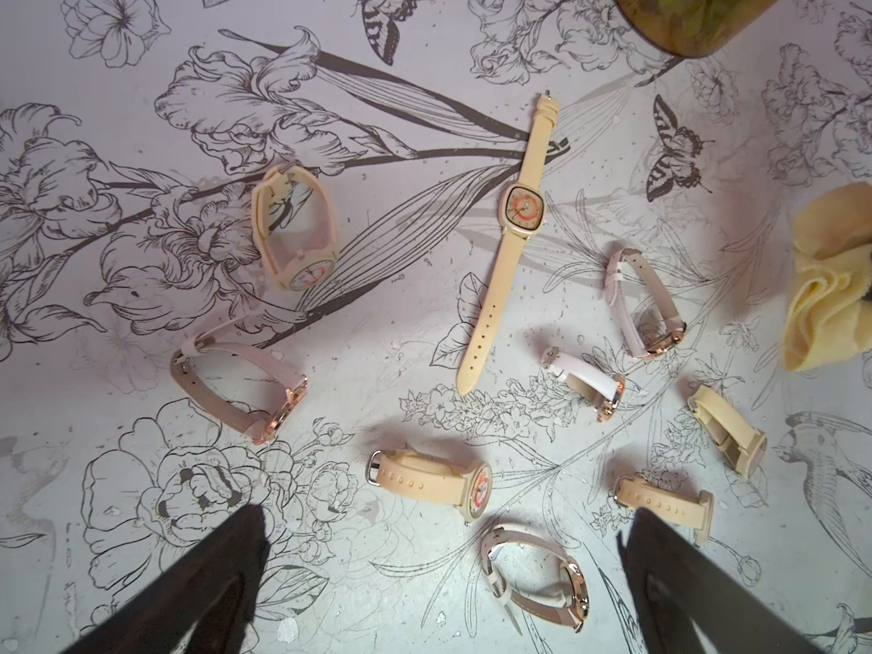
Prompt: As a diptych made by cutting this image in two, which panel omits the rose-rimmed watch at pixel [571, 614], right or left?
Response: Left

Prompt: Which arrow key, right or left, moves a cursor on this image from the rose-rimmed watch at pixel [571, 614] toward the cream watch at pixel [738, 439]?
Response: Right

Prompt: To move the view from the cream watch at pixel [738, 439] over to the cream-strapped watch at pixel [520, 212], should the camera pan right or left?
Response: Left

